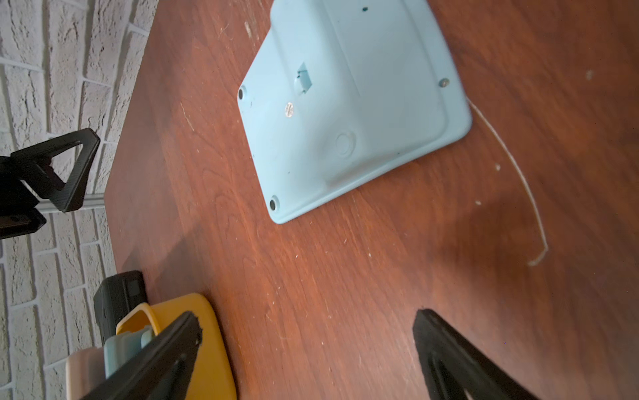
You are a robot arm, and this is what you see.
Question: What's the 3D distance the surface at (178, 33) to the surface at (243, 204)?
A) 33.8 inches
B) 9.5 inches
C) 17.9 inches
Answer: B

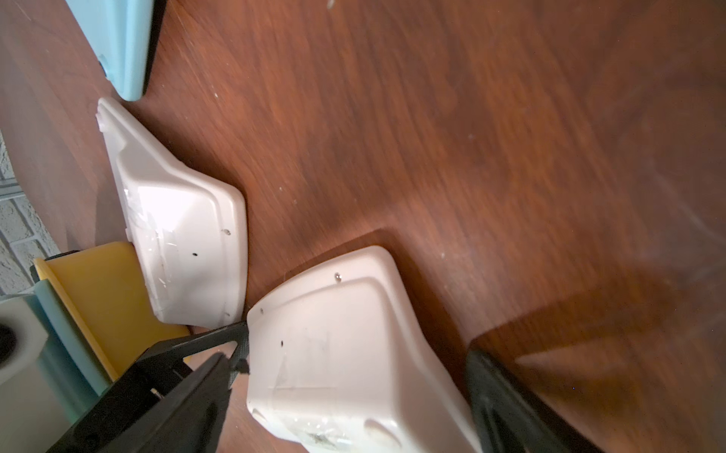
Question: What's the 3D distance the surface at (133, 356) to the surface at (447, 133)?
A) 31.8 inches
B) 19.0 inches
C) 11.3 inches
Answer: C

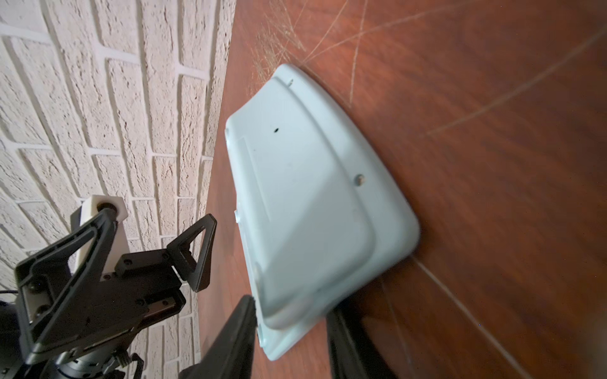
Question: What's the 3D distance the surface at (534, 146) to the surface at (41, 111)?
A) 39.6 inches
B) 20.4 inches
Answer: B

